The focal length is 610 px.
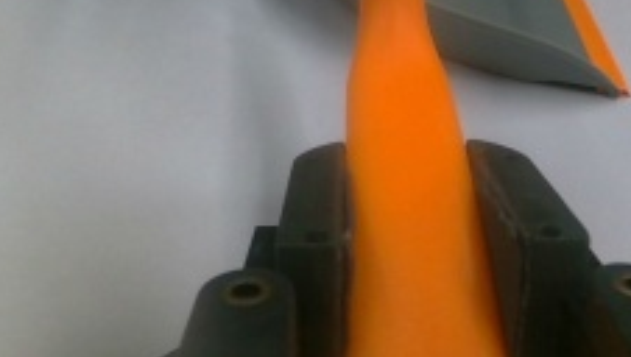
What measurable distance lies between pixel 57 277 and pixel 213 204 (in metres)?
0.05

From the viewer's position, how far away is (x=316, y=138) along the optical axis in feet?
0.68

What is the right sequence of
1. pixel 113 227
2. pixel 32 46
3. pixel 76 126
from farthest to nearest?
pixel 32 46 → pixel 76 126 → pixel 113 227

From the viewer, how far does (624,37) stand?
0.874 ft

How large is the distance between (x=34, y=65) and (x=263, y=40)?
3.30 inches

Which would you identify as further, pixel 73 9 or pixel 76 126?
pixel 73 9

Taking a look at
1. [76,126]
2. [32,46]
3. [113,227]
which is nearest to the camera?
[113,227]

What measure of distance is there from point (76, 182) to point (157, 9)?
0.10 m

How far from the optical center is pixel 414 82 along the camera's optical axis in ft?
0.32

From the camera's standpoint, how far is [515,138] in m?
0.21

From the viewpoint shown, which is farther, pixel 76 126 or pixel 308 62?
pixel 308 62

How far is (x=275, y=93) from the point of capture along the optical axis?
0.22 metres

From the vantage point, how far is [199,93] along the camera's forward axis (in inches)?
8.55

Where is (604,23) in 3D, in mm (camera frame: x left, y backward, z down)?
(-136, -274, -73)

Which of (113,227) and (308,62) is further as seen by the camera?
(308,62)

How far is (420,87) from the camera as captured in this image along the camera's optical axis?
0.10 metres

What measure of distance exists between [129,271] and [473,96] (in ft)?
0.45

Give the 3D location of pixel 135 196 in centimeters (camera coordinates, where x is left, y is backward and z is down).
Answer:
(5.3, -18.3, 0.5)

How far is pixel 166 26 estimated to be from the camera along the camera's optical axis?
0.24 metres

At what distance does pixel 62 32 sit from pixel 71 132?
0.192ft

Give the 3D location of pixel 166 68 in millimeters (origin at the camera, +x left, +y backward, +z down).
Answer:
(55, -226, -41)

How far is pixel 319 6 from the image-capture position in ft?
0.86

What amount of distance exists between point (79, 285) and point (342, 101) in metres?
0.11
